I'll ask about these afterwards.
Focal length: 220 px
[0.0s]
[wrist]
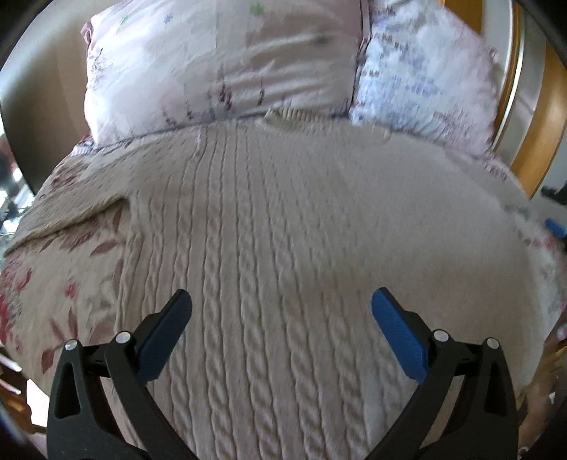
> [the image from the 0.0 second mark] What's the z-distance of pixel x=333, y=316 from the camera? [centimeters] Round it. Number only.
13
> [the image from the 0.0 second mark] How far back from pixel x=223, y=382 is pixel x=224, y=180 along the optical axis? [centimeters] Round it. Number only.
11
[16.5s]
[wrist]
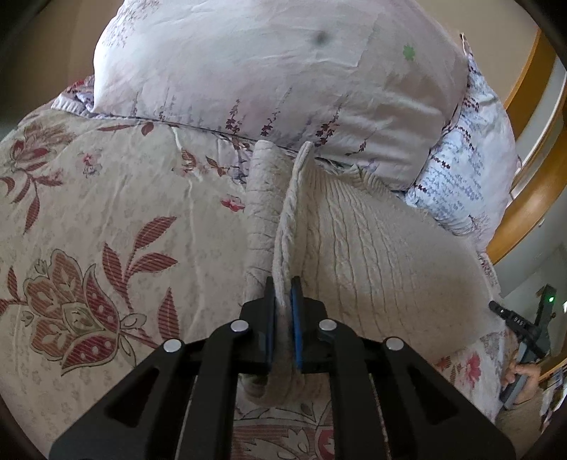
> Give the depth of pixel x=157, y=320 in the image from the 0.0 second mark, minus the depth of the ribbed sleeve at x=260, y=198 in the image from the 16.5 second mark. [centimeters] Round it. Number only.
-9
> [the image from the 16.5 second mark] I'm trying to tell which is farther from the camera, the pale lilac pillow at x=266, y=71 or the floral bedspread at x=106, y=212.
pale lilac pillow
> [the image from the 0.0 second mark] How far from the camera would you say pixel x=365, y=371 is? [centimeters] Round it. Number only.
11
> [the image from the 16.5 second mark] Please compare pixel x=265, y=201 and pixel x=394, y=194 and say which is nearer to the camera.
pixel x=265, y=201
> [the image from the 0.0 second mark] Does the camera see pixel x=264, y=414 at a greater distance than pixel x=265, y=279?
Nope.
